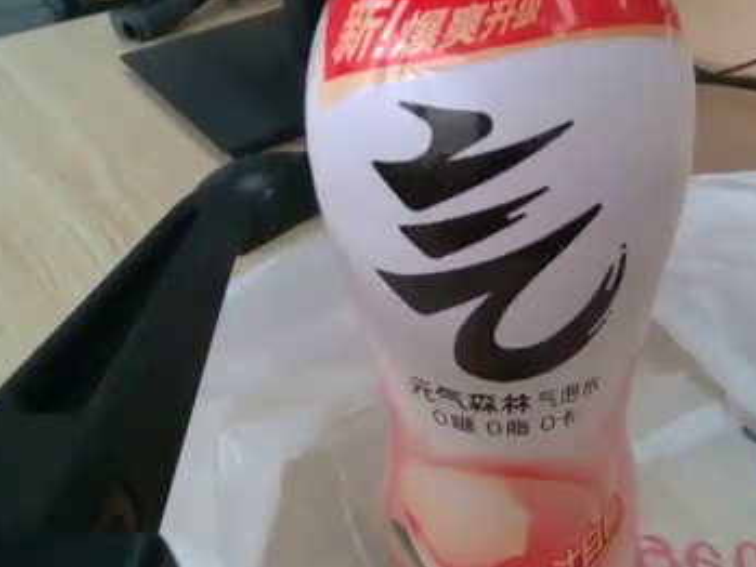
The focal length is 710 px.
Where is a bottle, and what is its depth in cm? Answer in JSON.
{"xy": [501, 89], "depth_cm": 8.2}
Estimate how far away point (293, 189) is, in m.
0.350
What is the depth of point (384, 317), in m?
0.107
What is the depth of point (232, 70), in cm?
50.8
